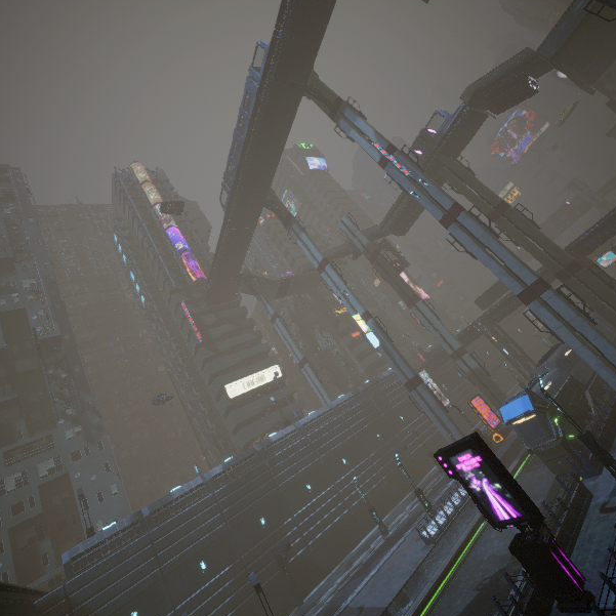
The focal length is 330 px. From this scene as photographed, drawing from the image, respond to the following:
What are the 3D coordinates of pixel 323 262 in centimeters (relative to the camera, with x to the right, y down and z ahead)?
(201, -588, 4215)

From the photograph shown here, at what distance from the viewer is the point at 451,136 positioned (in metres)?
38.5

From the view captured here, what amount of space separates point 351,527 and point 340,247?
130 feet

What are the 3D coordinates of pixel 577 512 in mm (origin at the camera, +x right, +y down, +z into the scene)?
(12550, 9510, 15365)

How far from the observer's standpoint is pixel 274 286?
62.4 metres

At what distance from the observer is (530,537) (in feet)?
39.5

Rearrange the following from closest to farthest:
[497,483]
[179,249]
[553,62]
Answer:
[497,483]
[553,62]
[179,249]

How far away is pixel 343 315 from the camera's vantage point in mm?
71110

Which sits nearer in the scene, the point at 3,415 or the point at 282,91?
the point at 282,91

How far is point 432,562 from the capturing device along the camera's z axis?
22.1 metres

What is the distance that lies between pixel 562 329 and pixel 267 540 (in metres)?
31.7

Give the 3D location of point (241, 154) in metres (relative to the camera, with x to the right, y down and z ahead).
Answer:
(-8.11, -18.83, 39.70)

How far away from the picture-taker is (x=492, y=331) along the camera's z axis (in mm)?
45677

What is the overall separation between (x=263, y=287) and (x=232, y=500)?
37.5 metres

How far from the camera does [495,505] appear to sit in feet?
42.1

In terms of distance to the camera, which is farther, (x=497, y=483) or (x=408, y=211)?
(x=408, y=211)

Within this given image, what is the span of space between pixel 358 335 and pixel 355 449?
2972cm

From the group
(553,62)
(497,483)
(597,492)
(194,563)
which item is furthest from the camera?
(553,62)

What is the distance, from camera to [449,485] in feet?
108

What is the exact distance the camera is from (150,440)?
224 feet

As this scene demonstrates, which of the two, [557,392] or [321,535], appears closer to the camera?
[557,392]

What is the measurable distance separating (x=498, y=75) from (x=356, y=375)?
49.0 meters

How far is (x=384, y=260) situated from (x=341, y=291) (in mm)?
11847
